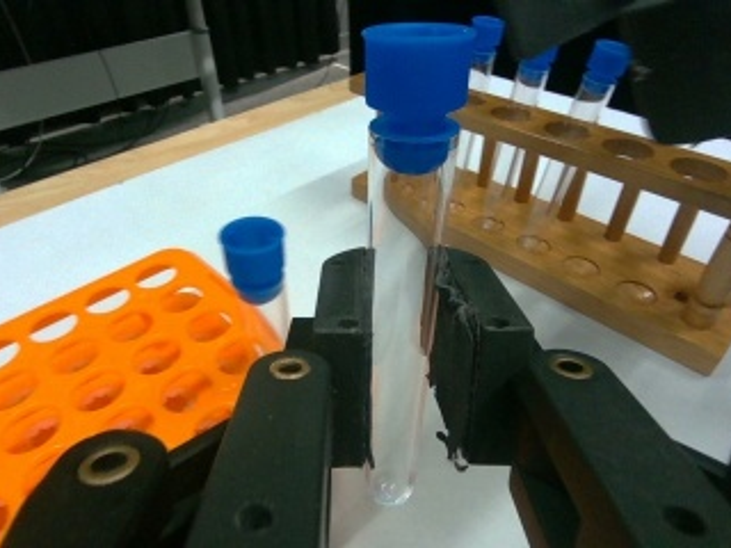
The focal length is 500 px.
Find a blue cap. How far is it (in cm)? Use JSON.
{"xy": [252, 236], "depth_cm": 12.6}
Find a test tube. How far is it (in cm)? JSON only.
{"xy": [416, 51], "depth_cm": 5.6}
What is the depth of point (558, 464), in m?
0.061
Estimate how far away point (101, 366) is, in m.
0.182
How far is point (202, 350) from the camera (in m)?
0.186
